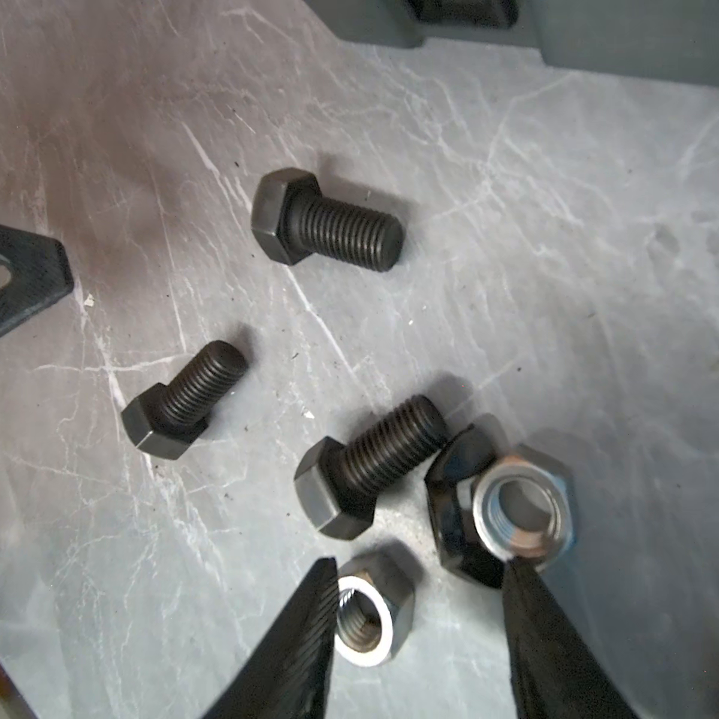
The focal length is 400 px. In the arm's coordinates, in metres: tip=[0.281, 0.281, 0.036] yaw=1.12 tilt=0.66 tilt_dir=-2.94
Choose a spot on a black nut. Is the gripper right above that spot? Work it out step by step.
Black nut: at (449, 474)
Going straight down, the gripper lands at: (430, 562)
Offset right in the picture: about 0.006 m
Offset up in the picture: about 0.021 m
Picture right, in the arm's axes = (cos(yaw), sin(yaw)) = (cos(1.12), sin(1.12)) = (0.436, 0.900)
Picture up, in the arm's axes = (-sin(yaw), cos(yaw)) = (-0.900, 0.436)
Move = offset right * picture right + offset up * picture up = 0.006 * (0.436, 0.900) + 0.021 * (-0.900, 0.436) = (-0.016, 0.015) m
New position = tip + move = (0.281, 0.281) + (-0.016, 0.015) = (0.265, 0.296) m
Length of the move = sqrt((-0.016)^2 + 0.015^2) = 0.022 m
Lined up (within 0.02 m)? 0.022 >= 0.02, so no
